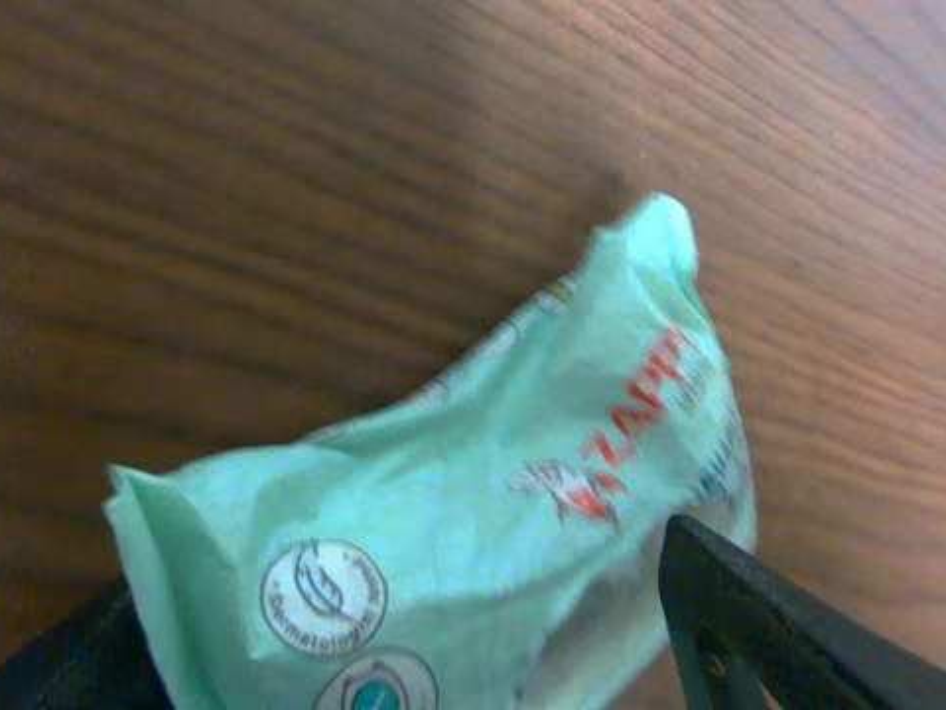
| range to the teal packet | 86 mm |
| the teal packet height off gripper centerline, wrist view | 9 mm up |
